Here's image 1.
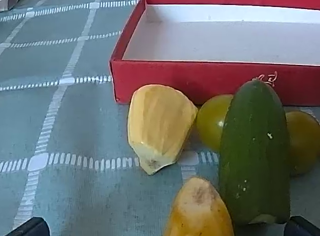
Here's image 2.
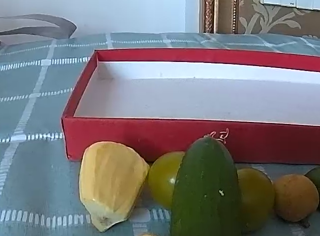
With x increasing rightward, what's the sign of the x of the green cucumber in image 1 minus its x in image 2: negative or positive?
positive
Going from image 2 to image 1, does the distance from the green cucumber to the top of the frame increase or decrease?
decrease
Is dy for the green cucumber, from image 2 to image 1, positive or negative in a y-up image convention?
positive
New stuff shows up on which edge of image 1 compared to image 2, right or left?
left
